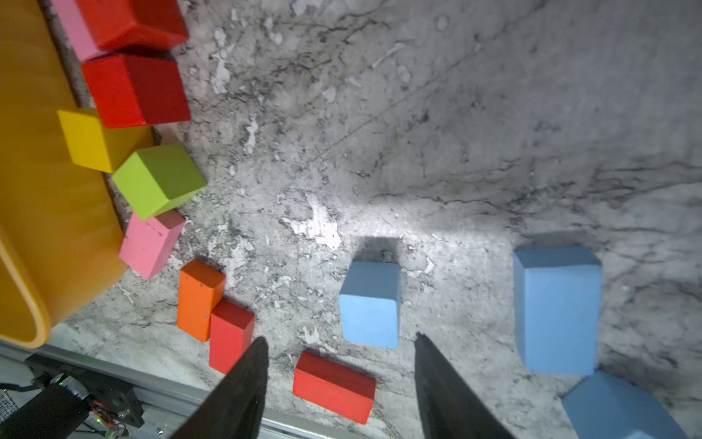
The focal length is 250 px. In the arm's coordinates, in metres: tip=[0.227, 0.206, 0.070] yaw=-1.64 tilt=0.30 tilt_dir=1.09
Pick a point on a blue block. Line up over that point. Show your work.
Blue block: at (369, 297)
Spot straight below the gripper: (361, 297)
Error right in the image ≈ 0.004 m
Error up in the image ≈ 0.001 m
Image right, in the arm's axes = (cos(yaw), sin(yaw)) = (cos(-1.64), sin(-1.64)) = (-0.069, -0.998)
Image up, in the arm's axes = (-sin(yaw), cos(yaw)) = (0.998, -0.069)
Move = error right * image right + error up * image up = 0.004 * (-0.069, -0.998) + 0.001 * (0.998, -0.069) = (0.001, -0.004) m
New position = tip + move = (0.227, 0.206) + (0.001, -0.004) = (0.228, 0.202) m
Distance to move = sqrt(0.001^2 + (-0.004)^2) = 0.004 m
Lined up before moving (within 0.02 m)? 0.004 < 0.02, so yes
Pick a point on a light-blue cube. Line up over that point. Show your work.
Light-blue cube: at (610, 410)
Spot straight below the gripper: (361, 297)
Error right in the image ≈ 0.125 m
Error up in the image ≈ -0.047 m
Image right, in the arm's axes = (cos(yaw), sin(yaw)) = (cos(-1.64), sin(-1.64)) = (-0.069, -0.998)
Image up, in the arm's axes = (-sin(yaw), cos(yaw)) = (0.998, -0.069)
Move = error right * image right + error up * image up = 0.125 * (-0.069, -0.998) + (-0.047) * (0.998, -0.069) = (-0.056, -0.122) m
New position = tip + move = (0.227, 0.206) + (-0.056, -0.122) = (0.171, 0.084) m
Distance to move = sqrt((-0.056)^2 + (-0.122)^2) = 0.134 m
Lined up before moving (within 0.02 m)? 0.134 >= 0.02, so no
